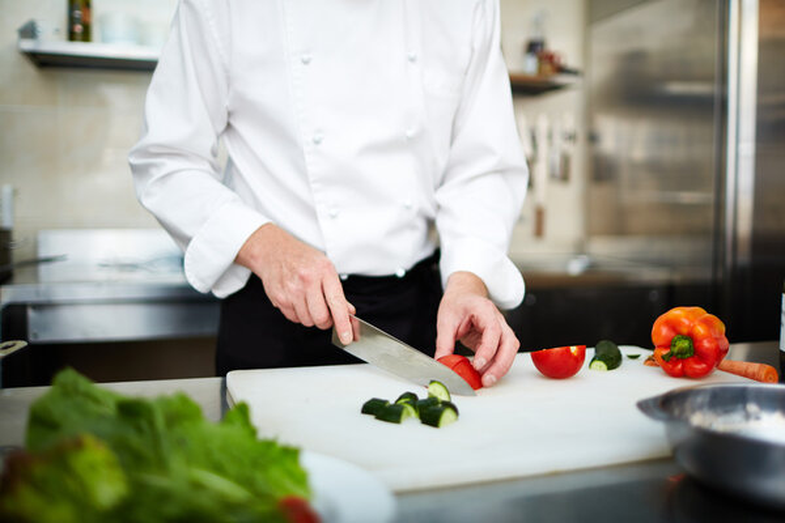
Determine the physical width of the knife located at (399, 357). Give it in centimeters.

4.0 cm

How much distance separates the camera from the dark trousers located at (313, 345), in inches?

60.1 in

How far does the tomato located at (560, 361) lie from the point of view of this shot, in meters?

1.338 m

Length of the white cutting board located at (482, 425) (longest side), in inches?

22.1 in

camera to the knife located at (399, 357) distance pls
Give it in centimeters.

132.7 cm

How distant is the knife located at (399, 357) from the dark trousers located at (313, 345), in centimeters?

23.4 cm

